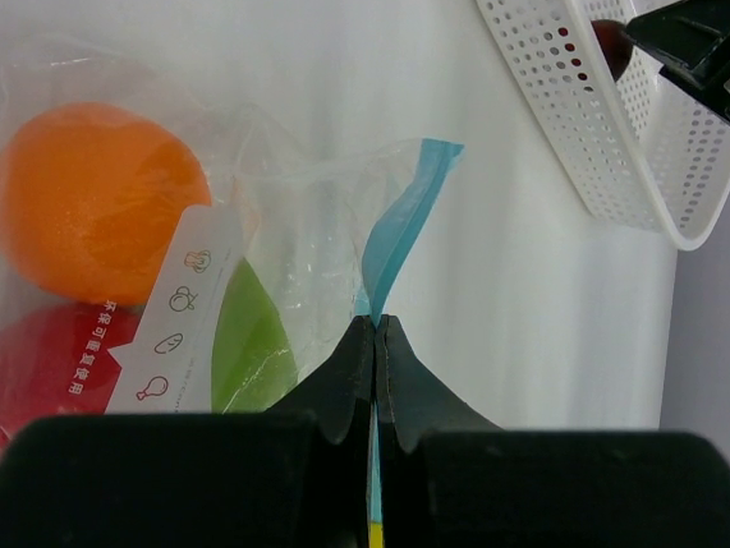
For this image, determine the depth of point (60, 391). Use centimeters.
17.8 centimeters.
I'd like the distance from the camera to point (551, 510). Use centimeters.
3.1 centimeters.
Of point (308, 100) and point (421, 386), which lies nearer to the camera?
Point (421, 386).
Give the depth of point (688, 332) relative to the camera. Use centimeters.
64.7 centimeters.
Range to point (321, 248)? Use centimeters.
29.3 centimeters.
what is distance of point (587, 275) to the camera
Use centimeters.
48.6 centimeters.
